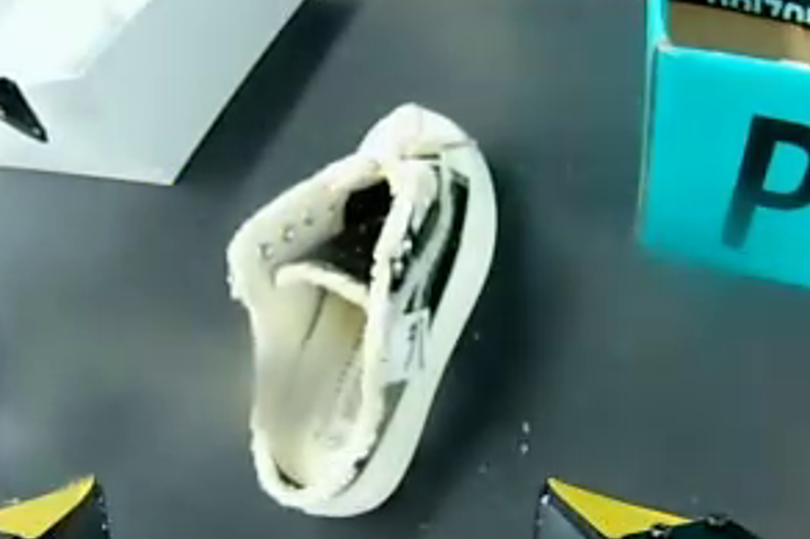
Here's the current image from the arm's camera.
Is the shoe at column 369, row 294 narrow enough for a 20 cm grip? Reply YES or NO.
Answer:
YES
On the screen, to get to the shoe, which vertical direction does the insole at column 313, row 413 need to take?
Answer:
up
